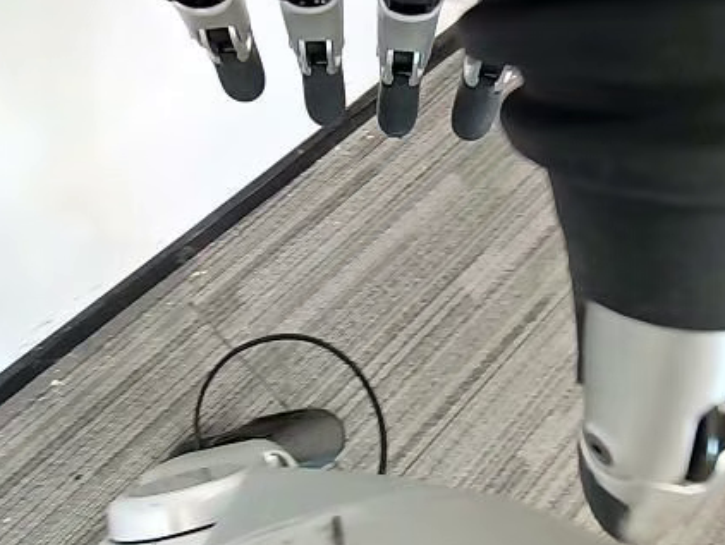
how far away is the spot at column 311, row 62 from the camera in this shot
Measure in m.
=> About 0.166m.
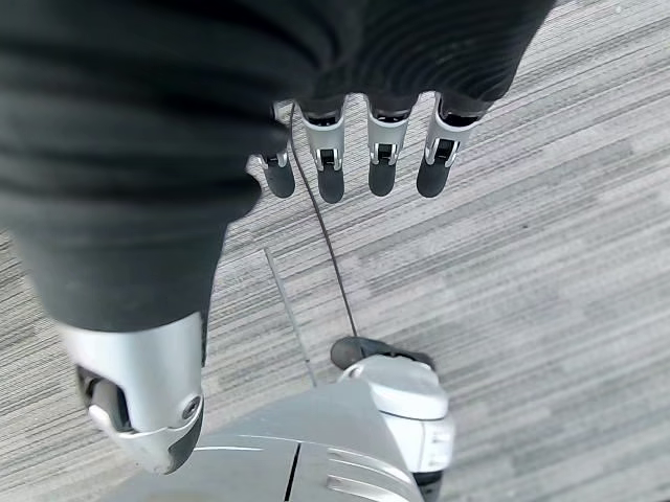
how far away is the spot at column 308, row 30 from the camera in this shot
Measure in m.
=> About 0.059m.
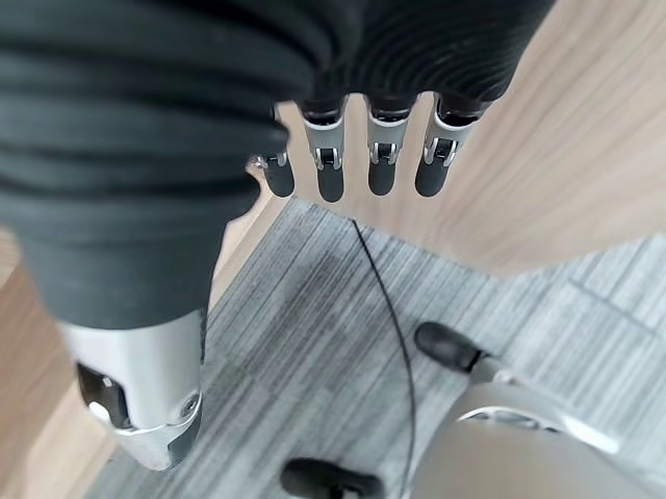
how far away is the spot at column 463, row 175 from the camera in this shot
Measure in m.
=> About 0.279m.
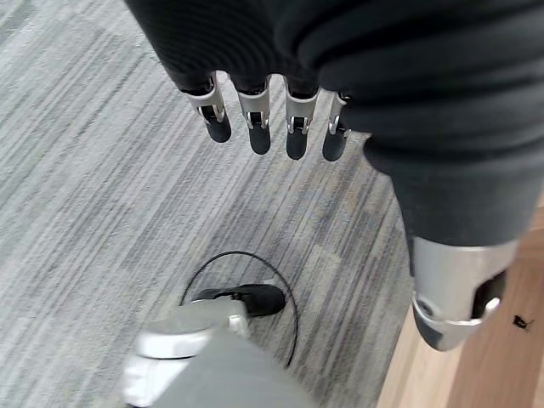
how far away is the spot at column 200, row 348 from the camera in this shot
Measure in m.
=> About 0.233m.
